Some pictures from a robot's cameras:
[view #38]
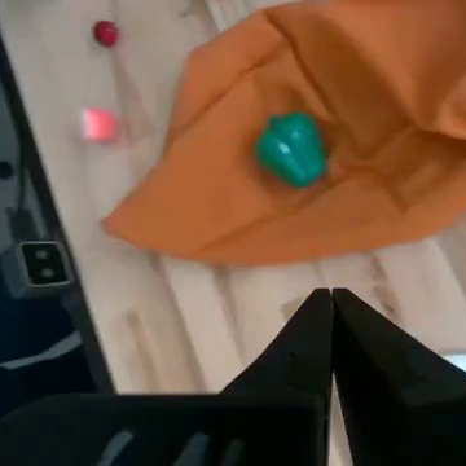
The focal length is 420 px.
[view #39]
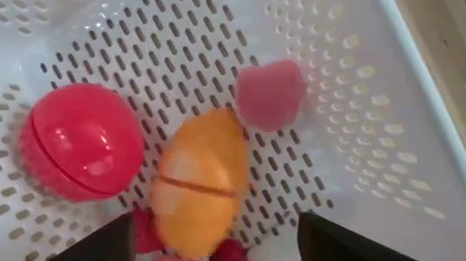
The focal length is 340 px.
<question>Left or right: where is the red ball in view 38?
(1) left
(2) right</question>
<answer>1</answer>
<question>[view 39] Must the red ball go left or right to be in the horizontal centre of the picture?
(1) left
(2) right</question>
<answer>2</answer>
